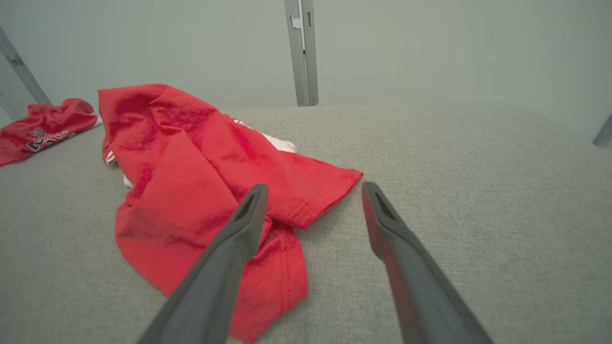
Q1. I'd like the distance from the camera to pixel (91, 317). Roughly is fine. Tell me briefly.
A1. The range from the camera to pixel (91, 317) is 17 centimeters.

Q2. The shirt at (191, 181) — depth? Roughly is fine. Tell me briefly.
A2. The depth at the shirt at (191, 181) is 20 centimeters.

Q3. depth from camera for pixel (137, 159)
Roughly is fine. Tell me briefly.
A3. From the lens, pixel (137, 159) is about 24 centimeters away.

Q4. Depth of pixel (65, 85) from the viewer? Roughly is fine. Answer in a sentence.
A4. Seen from the camera, pixel (65, 85) lies at a depth of 81 centimeters.

Q5. Does pixel (430, 144) or pixel (406, 210) sit farther from the camera? Answer in a sentence.
A5. Checking pixel (430, 144) against pixel (406, 210), the farther from the camera turns out to be pixel (430, 144).

Q6. Checking: how far is pixel (430, 144) from the shirt at (191, 181)? Roughly is fine. Tell me briefly.
A6. Straight-line distance, pixel (430, 144) to the shirt at (191, 181): 28 centimeters.

